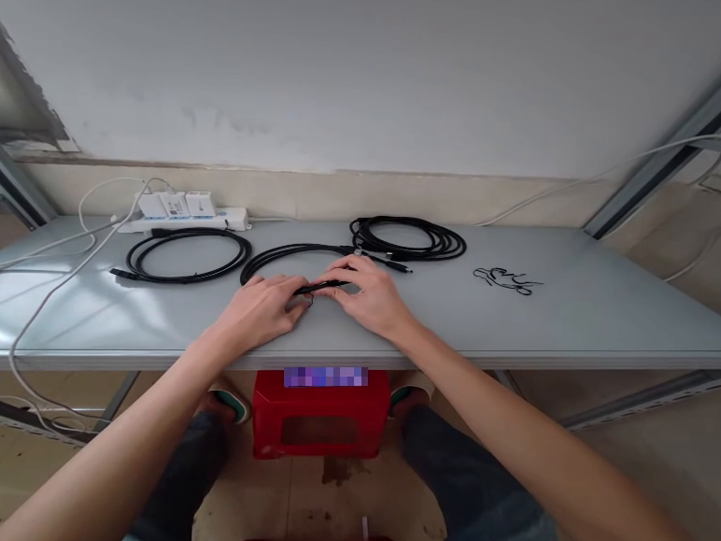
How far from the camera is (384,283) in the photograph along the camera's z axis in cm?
32.8

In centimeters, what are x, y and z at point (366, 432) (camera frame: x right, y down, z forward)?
(1.2, 50.9, 69.0)

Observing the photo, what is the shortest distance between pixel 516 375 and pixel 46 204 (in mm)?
1423

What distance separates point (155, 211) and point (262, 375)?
1.524 feet

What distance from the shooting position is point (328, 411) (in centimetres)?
61.4

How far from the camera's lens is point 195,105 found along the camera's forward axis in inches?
17.29

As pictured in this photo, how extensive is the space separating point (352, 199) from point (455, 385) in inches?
17.51

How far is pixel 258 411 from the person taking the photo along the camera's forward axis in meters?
0.583

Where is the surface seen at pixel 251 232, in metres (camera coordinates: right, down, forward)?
(-0.207, -0.096, 0.541)

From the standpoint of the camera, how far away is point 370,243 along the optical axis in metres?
0.511

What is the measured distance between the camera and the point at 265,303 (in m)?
0.304

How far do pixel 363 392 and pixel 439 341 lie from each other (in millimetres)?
372

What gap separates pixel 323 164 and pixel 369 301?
36.2 centimetres

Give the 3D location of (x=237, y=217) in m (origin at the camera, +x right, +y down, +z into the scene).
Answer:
(-0.230, -0.130, 0.533)

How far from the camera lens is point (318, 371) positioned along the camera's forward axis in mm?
582

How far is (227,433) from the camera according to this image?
0.770 metres

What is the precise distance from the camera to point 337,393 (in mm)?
596
